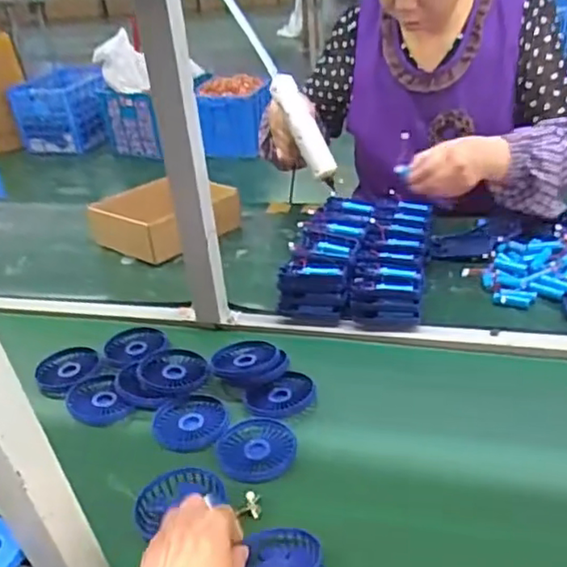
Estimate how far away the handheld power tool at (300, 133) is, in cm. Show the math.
Edge pixels: (276, 74), (334, 192)
True size parallel to the image plane ~ 20.3 cm
Size in the image = sqrt((334 - 276)**2 + (192 - 74)**2) = 131 px
Focal length ~ 610 px
Depth = focal length * true size / size in the image = 610 * 20.3 / 131 = 94.5 cm
